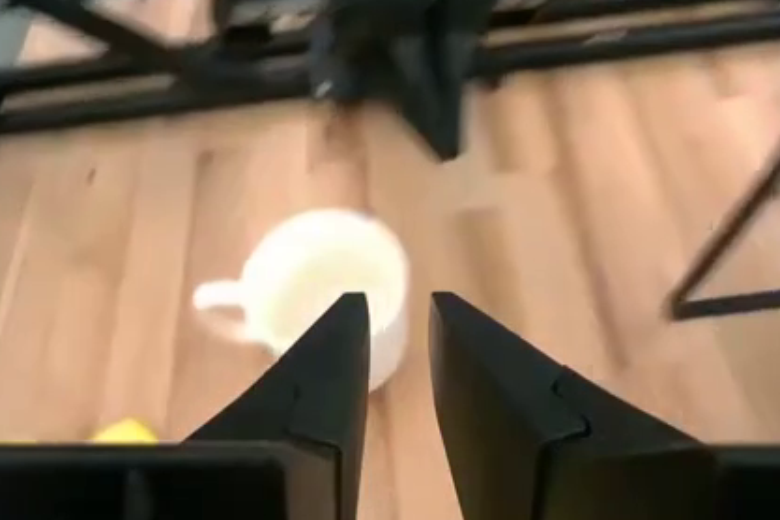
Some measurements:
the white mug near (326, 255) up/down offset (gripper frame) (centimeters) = 8.3 down
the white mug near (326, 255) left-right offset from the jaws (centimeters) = 2.3 to the left
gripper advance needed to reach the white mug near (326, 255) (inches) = 8.1
